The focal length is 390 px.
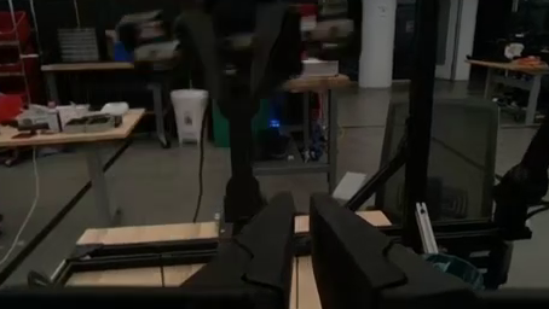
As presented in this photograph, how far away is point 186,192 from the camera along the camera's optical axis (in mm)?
3293

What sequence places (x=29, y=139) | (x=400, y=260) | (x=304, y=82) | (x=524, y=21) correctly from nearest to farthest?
1. (x=400, y=260)
2. (x=29, y=139)
3. (x=304, y=82)
4. (x=524, y=21)

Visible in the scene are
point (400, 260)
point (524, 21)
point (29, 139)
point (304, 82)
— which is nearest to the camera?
point (400, 260)

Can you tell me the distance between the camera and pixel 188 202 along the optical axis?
10.305 ft

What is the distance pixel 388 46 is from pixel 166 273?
5295 millimetres

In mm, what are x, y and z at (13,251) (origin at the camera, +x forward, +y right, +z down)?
(2489, -1669, 624)

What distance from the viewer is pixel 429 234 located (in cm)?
80.0

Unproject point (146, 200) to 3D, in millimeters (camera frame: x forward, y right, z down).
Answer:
(3154, -1027, 374)

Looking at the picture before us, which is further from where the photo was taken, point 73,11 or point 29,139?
point 73,11

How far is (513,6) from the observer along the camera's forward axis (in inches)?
200.32

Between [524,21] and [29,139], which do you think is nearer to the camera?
[29,139]

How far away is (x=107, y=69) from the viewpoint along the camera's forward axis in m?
4.030

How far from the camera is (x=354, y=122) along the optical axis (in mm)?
4949

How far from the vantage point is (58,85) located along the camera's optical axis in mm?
3996

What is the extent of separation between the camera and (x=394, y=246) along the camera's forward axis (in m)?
0.072

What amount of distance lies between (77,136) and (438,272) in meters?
2.333

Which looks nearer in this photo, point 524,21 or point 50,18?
point 50,18

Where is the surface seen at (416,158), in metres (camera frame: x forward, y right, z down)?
(0.795, 0.289, 0.008)

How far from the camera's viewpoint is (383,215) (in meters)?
0.996

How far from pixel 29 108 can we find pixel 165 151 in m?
1.937

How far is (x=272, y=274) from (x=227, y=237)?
0.827 meters

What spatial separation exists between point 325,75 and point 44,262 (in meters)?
2.094

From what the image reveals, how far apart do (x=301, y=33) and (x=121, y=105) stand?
259.4 cm
